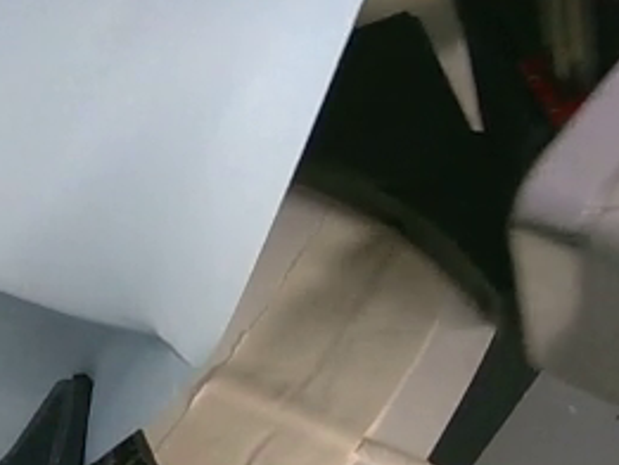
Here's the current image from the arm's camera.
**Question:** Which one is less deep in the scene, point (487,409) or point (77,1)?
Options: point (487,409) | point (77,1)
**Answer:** point (77,1)

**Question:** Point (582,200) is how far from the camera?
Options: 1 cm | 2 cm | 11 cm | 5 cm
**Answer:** 11 cm

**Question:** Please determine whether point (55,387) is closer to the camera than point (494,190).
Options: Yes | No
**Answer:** Yes

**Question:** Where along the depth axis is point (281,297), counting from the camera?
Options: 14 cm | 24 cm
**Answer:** 24 cm

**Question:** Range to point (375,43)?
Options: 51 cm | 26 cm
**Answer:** 26 cm

